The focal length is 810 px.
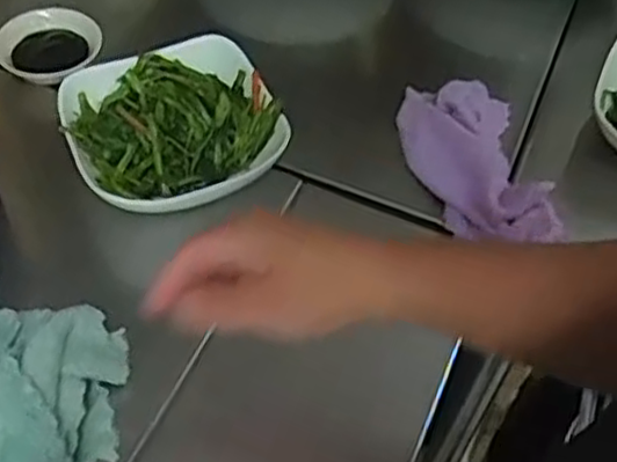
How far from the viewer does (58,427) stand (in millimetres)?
436

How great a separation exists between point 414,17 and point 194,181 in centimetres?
32.9

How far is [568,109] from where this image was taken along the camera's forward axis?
2.694ft

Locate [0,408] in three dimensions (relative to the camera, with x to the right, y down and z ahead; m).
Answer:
(-0.162, 0.093, 0.421)

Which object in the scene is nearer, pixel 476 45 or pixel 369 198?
pixel 369 198

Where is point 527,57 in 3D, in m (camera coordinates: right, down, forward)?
(0.206, -0.165, 0.778)

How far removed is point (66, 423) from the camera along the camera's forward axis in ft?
1.471

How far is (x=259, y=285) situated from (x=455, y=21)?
48.1 centimetres

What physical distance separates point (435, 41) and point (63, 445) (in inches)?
20.86

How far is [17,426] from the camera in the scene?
1.374 feet

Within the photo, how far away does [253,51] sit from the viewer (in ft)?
2.642

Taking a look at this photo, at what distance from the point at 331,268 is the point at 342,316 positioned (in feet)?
0.084

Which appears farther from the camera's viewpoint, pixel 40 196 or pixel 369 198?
pixel 40 196

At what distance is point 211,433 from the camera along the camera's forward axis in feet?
1.598

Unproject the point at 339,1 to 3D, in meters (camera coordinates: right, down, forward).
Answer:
(0.029, -0.220, 0.770)

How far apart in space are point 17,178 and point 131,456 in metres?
0.298

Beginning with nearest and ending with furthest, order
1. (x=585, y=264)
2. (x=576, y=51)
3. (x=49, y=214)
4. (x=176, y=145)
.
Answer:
(x=585, y=264), (x=176, y=145), (x=49, y=214), (x=576, y=51)

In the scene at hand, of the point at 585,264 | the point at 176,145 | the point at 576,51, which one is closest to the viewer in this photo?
the point at 585,264

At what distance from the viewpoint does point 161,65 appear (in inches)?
24.55

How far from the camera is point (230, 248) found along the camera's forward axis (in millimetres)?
380

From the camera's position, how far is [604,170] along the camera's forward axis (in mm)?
616

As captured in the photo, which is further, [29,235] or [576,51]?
[576,51]
